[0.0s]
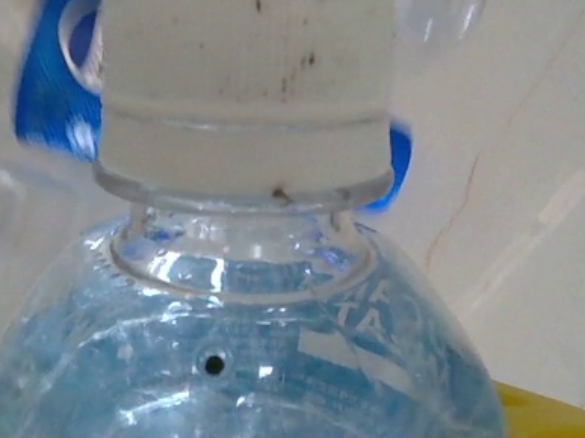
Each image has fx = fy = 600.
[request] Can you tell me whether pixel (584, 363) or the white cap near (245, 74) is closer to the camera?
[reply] The white cap near (245, 74), by the look of it.
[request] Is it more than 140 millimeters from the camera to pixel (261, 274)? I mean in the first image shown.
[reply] No.
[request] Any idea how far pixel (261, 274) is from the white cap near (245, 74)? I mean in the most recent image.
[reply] That's roughly 25 millimeters.
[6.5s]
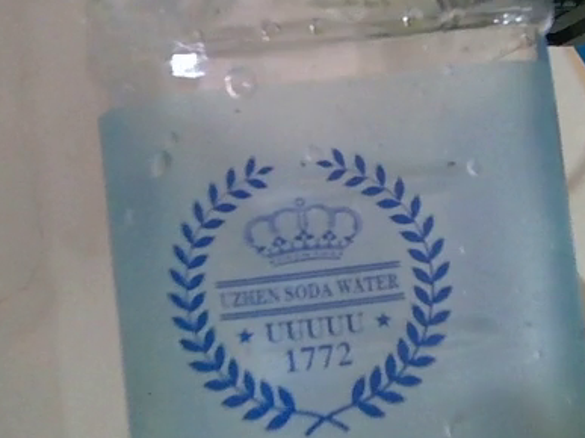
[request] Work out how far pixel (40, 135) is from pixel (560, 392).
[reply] My estimate is 243 millimeters.
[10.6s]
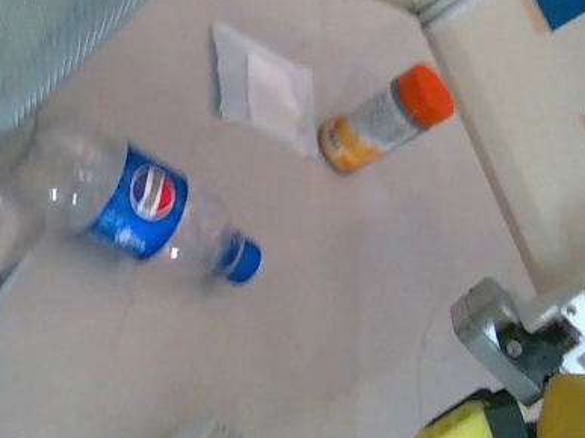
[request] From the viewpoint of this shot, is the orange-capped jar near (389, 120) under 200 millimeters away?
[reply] No.
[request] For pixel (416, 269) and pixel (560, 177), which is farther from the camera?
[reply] It's pixel (560, 177).
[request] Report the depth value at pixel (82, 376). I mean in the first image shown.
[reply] 68 millimeters, roughly.
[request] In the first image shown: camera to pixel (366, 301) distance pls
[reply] Estimated at 77 millimeters.
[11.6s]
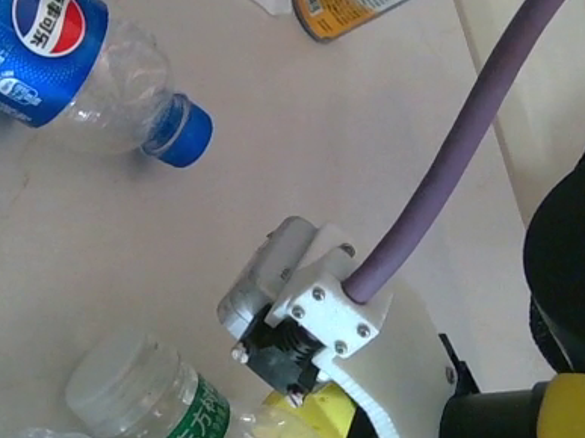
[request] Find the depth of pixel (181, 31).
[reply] Somewhere near 322 millimeters.
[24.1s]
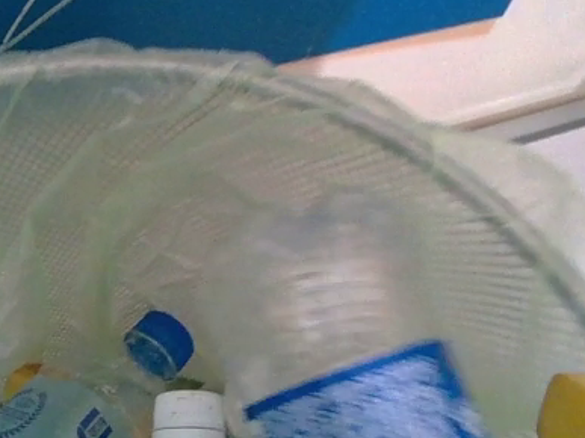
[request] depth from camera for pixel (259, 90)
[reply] Roughly 171 millimeters.
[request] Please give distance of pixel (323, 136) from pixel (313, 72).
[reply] Straight line: 250 millimeters.
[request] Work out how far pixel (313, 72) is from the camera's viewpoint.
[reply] Roughly 413 millimeters.
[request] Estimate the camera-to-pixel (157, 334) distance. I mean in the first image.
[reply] Around 71 millimeters.
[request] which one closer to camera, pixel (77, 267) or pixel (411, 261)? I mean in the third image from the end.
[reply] That's pixel (77, 267).
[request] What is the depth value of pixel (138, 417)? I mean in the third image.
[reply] Its depth is about 313 millimeters.
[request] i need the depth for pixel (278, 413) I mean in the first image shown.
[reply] 67 millimeters or so.
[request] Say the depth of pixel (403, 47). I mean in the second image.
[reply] 70 millimeters.
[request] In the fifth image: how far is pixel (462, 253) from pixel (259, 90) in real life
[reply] Roughly 74 millimeters in a straight line.
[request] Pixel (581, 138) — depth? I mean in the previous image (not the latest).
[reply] About 682 millimeters from the camera.
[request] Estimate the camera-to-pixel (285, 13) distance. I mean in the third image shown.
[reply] The camera is 587 millimeters from pixel (285, 13).
